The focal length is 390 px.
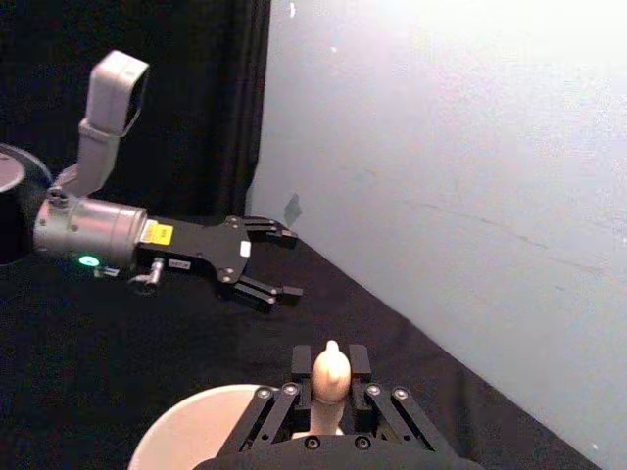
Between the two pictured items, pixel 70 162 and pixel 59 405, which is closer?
pixel 59 405

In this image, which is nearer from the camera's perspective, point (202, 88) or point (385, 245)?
point (385, 245)

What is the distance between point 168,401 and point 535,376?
37.9 cm

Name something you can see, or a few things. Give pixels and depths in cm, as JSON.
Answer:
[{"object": "dark curtain", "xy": [196, 108], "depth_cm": 91.1}]

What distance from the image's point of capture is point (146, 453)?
0.723 feet

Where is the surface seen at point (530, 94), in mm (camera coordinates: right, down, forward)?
(235, -151, 411)

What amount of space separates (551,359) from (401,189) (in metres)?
0.29

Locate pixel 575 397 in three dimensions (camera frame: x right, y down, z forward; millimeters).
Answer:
(265, 163, 384)

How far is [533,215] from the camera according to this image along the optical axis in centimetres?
41.3

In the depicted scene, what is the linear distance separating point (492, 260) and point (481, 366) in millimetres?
132

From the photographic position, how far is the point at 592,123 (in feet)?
1.19

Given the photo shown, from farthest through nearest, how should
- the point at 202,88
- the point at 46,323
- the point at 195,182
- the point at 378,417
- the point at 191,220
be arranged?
the point at 195,182 > the point at 202,88 > the point at 191,220 > the point at 46,323 > the point at 378,417

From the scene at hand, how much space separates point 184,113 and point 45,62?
0.28 m

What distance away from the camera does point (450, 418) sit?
38.4 centimetres

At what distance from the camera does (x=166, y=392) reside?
1.145 ft

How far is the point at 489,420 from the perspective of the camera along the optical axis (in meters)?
0.39

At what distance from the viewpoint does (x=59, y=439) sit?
287mm

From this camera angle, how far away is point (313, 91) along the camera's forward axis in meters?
0.76
